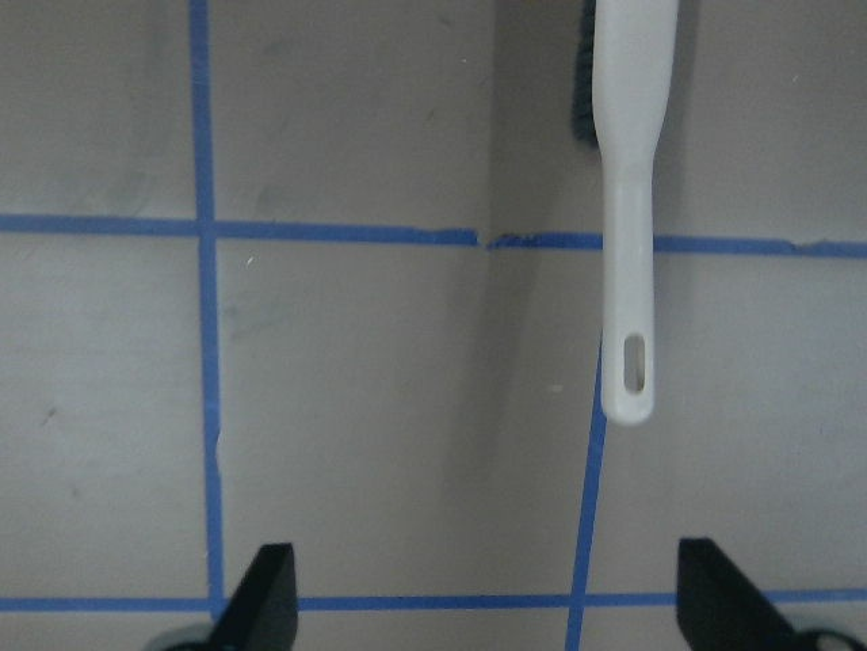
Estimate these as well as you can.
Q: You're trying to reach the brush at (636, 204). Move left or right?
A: Right, I think.
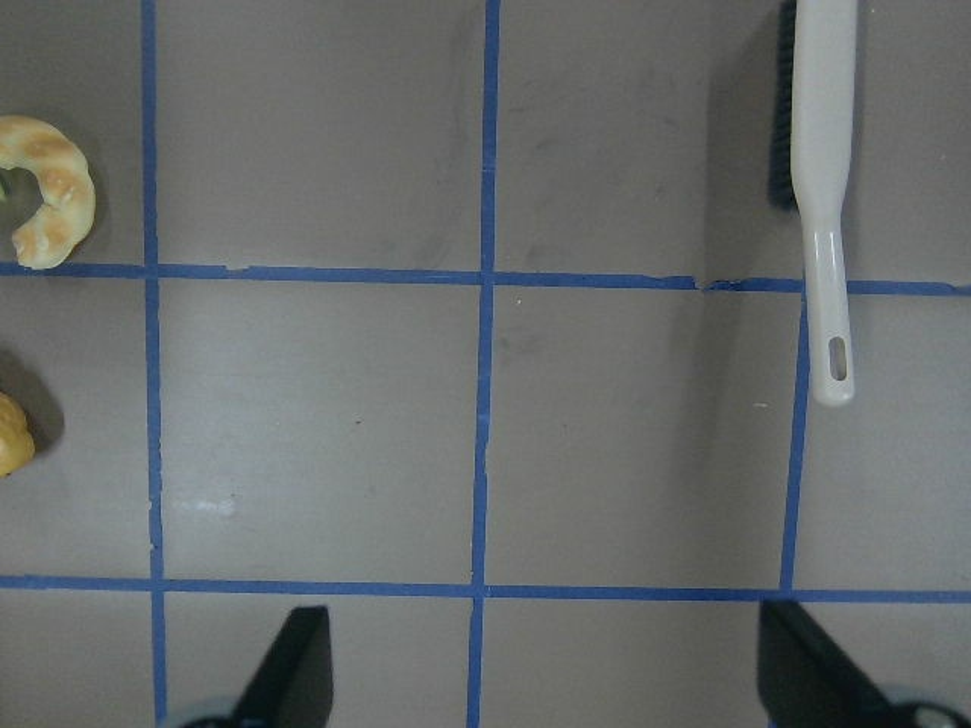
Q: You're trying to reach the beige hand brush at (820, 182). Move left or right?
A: Right, I think.
